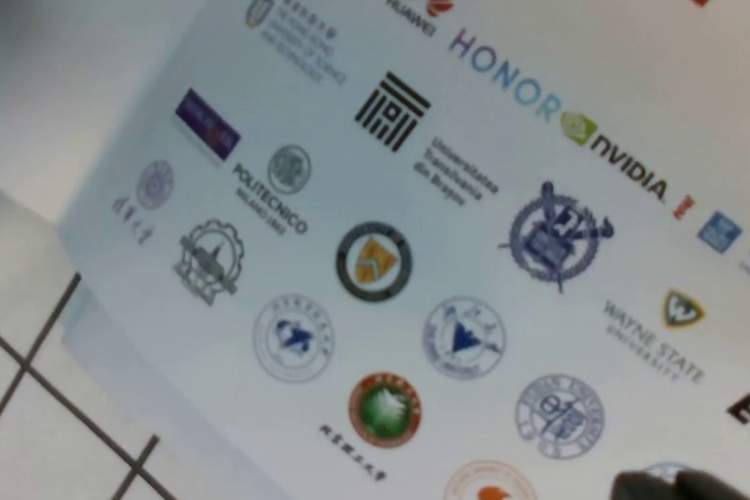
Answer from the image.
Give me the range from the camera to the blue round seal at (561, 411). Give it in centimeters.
17.4 cm from the camera.
